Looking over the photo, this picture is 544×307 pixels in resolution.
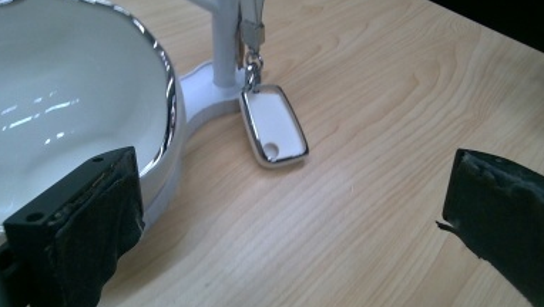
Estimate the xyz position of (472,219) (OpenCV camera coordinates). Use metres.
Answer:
(0.052, 0.017, 0.081)

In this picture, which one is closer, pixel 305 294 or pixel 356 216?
pixel 305 294

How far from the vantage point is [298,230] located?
0.205 m

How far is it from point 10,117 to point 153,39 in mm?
91

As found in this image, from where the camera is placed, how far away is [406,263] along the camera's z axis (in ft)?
0.659

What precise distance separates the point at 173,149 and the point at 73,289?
98 mm

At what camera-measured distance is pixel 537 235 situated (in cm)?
6.6

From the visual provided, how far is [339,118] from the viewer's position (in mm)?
282

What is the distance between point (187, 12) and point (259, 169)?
0.244 metres

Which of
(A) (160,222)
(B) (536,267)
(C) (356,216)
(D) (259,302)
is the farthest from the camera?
(C) (356,216)

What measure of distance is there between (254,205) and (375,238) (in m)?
0.084

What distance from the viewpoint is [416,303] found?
0.610 feet

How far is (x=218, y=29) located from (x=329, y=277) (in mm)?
188

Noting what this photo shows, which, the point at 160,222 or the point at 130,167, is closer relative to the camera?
the point at 130,167

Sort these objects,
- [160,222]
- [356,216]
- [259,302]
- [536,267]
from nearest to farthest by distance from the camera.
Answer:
1. [536,267]
2. [259,302]
3. [160,222]
4. [356,216]

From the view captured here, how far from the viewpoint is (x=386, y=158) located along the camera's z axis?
0.847 ft

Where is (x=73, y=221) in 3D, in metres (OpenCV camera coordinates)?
(-0.039, 0.013, 0.059)

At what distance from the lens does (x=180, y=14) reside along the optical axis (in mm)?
361

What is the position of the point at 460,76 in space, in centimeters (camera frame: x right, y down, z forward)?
(21.5, -8.9, 35.9)

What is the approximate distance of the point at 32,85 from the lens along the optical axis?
0.171 meters

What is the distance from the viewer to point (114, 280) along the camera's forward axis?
0.169 m

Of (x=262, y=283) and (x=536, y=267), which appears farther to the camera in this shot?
(x=262, y=283)

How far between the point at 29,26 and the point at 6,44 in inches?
0.59
